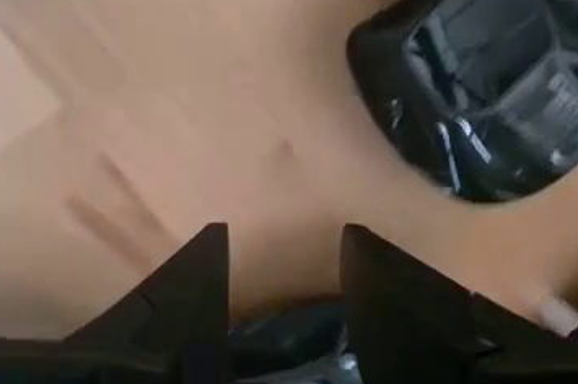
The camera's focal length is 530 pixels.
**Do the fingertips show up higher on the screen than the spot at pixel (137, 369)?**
Yes.

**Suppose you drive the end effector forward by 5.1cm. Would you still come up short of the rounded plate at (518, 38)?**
No.

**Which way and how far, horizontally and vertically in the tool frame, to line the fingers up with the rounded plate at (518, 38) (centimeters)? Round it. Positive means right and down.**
(6, -4)

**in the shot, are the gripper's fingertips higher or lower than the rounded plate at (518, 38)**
Lower.

